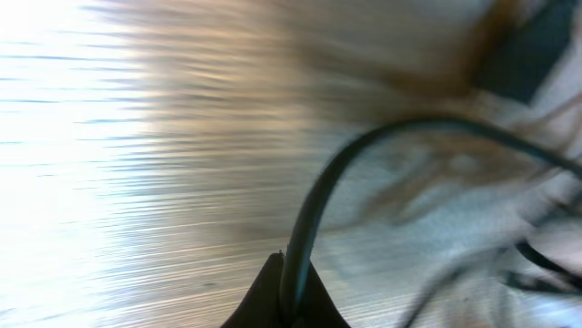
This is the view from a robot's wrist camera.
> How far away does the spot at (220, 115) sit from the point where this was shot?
Roughly 9.3 cm
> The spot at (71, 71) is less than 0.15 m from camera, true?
Yes
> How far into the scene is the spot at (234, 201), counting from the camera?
Roughly 11.6 cm
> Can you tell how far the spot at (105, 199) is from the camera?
Roughly 9.9 cm
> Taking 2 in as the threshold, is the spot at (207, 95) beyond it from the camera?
Yes
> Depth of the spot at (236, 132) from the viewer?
Roughly 9.8 cm
